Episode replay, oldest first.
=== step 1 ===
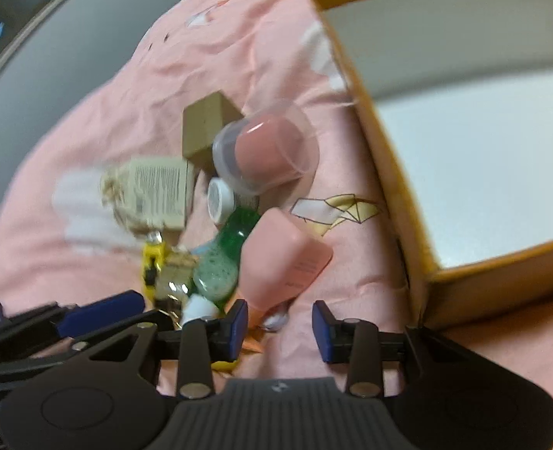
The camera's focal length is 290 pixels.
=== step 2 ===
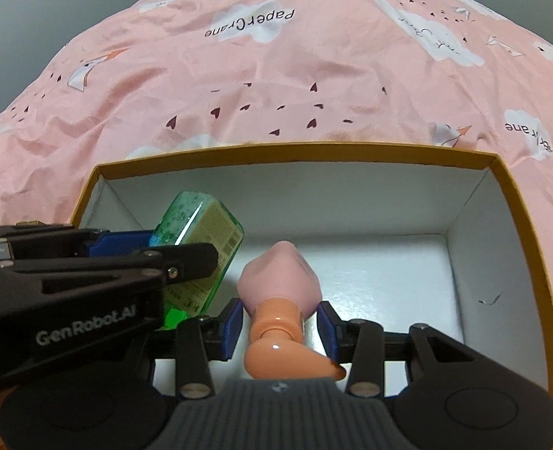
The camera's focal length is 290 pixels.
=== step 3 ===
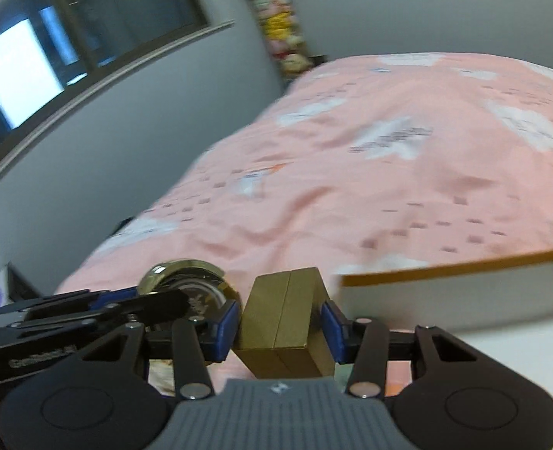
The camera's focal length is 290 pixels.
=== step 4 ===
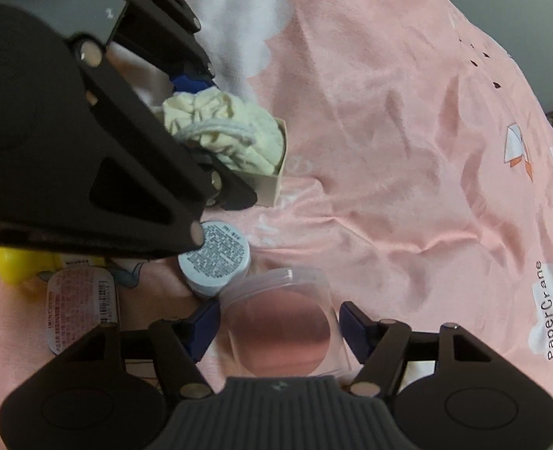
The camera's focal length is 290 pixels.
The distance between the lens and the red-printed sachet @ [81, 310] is 13.4cm.
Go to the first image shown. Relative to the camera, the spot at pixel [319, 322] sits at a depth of 12.1cm.
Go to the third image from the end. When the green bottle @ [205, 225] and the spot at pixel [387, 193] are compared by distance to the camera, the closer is the green bottle @ [205, 225].
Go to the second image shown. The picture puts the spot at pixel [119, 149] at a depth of 27.5cm.
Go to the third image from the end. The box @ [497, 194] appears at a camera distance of 16.2cm.
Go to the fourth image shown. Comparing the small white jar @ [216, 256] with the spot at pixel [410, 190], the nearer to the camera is the small white jar @ [216, 256].
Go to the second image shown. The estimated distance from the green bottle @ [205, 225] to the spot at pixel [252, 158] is 6.2cm.
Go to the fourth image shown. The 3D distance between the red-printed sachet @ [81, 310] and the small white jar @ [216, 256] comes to 8.9cm.
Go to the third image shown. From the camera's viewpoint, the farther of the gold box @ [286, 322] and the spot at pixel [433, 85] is the spot at pixel [433, 85].
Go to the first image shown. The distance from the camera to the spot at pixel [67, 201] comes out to 24.7cm.
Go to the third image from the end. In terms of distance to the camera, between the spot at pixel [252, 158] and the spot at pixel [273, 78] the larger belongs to the spot at pixel [273, 78].
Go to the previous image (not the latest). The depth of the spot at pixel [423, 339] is 7.6cm.
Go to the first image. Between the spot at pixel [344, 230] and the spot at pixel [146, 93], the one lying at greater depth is the spot at pixel [146, 93].
